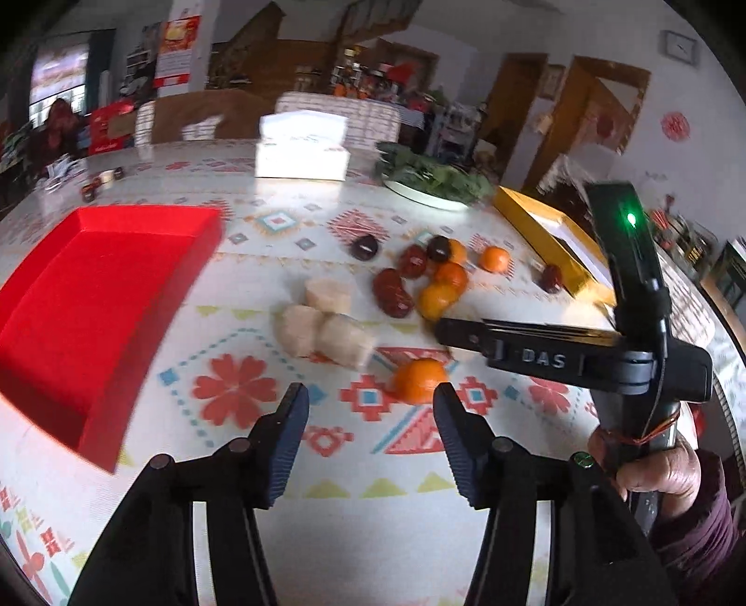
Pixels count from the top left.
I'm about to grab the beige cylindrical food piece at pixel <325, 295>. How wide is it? 3.1 centimeters
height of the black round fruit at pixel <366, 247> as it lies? 2.2 centimeters
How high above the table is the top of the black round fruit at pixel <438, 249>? 4.2 centimeters
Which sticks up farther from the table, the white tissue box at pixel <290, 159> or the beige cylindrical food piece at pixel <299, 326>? the white tissue box
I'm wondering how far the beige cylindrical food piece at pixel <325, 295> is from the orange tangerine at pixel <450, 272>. 11.2 centimeters
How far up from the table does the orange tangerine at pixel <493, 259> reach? 2.9 centimeters
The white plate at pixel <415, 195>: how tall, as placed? 1.7 centimeters
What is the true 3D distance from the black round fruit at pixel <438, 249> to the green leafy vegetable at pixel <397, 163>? 27.3 centimeters
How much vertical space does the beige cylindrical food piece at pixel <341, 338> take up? 2.6 centimeters
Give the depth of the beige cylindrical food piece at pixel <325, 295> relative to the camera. 19.1 centimeters
